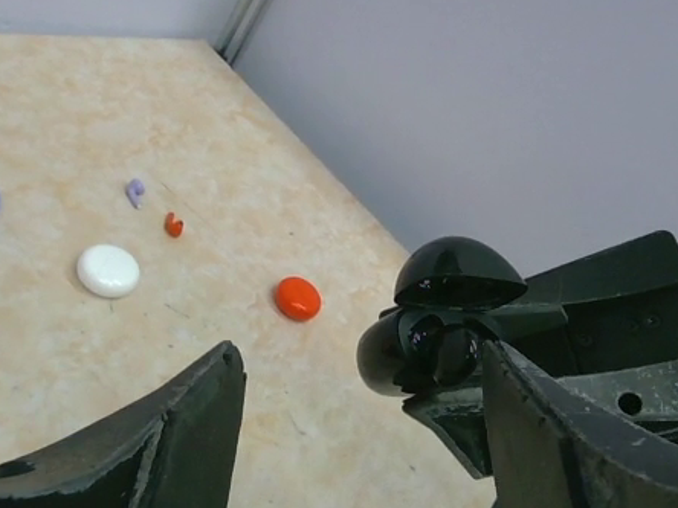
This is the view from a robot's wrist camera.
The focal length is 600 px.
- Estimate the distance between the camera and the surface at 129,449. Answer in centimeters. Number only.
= 8.3
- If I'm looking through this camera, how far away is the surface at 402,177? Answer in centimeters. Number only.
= 85.0
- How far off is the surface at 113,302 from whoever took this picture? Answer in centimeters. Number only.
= 49.4
